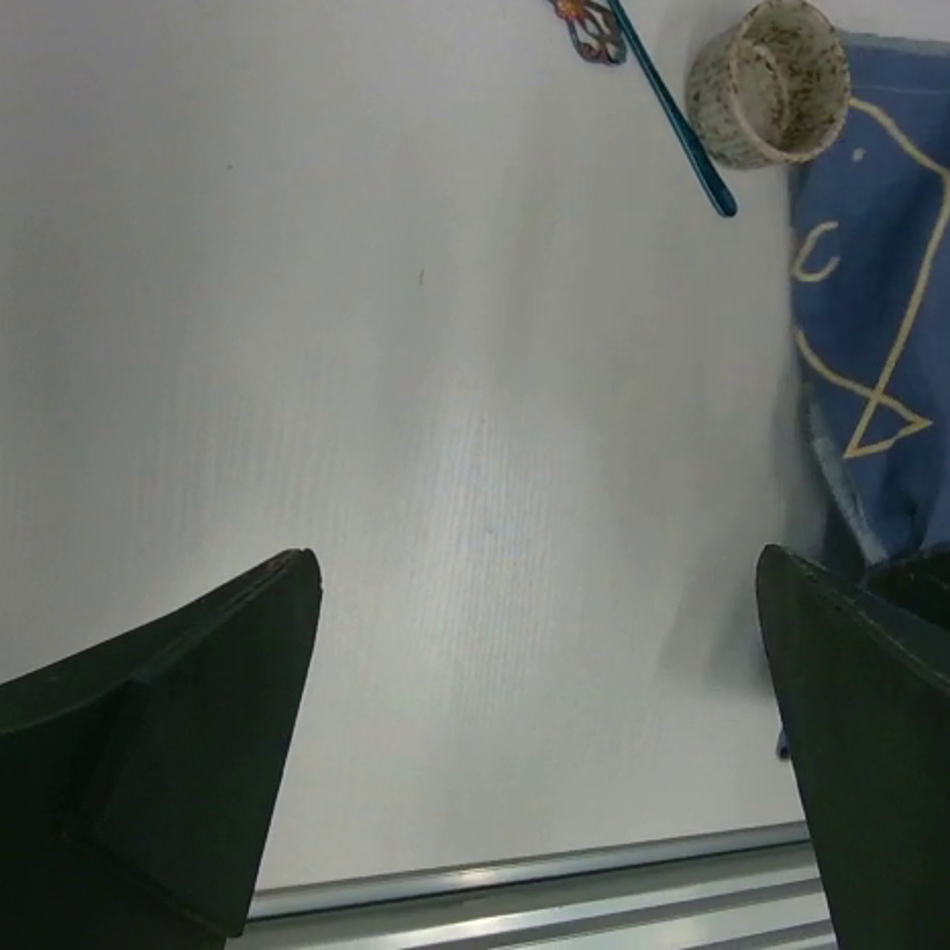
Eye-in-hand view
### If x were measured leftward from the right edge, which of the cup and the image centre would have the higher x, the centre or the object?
The centre

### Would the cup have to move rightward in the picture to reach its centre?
No

